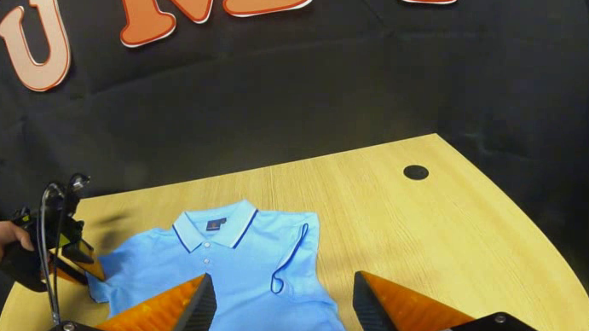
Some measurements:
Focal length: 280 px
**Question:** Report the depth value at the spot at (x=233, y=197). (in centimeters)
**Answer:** About 52.5 cm.

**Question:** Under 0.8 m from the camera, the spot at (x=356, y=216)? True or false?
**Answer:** True.

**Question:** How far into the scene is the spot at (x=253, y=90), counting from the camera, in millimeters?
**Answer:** About 482 mm.

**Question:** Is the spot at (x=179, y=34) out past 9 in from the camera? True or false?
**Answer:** True.

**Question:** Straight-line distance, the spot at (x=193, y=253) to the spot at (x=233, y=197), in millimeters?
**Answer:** About 162 mm.

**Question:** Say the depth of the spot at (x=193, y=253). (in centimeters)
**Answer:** About 39.5 cm.

